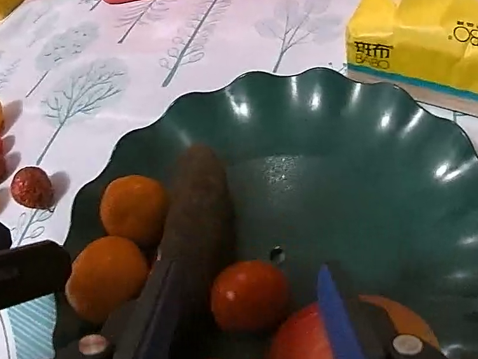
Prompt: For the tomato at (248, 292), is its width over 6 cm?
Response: no

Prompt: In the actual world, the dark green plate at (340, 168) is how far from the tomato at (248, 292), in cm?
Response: The distance is about 9.6 cm.

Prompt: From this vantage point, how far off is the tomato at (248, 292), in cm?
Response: Looks like 15.7 cm.

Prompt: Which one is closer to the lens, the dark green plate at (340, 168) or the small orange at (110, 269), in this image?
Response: The small orange is closer.

